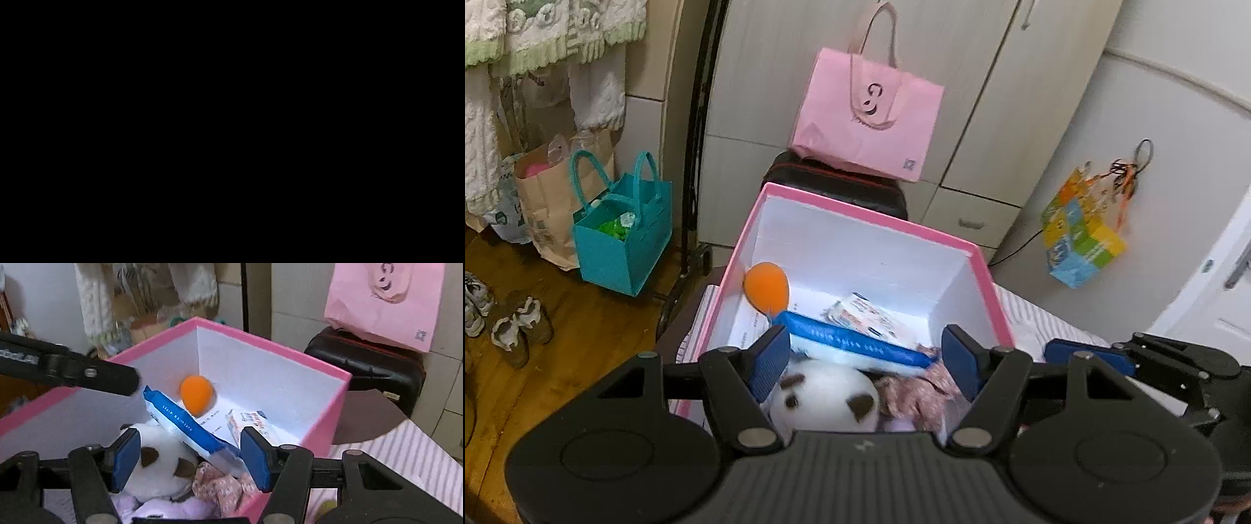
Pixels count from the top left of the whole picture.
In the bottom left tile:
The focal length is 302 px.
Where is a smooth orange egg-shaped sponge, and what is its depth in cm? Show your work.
Pixel: (195, 393)
Endpoints: (183, 380), (209, 407)
Apparent size = √((209 - 183)² + (407 - 380)²) = 37 px
Actual size ≈ 4.8 cm
Depth = focal length × actual size / apparent size = 302 × 4.8 / 37 = 39.2 cm
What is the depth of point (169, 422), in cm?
28.1
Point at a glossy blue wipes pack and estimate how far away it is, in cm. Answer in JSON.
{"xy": [185, 424], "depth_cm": 26.6}
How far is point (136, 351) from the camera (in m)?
0.327
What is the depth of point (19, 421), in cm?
24.8
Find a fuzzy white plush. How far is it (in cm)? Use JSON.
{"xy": [158, 463], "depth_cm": 24.4}
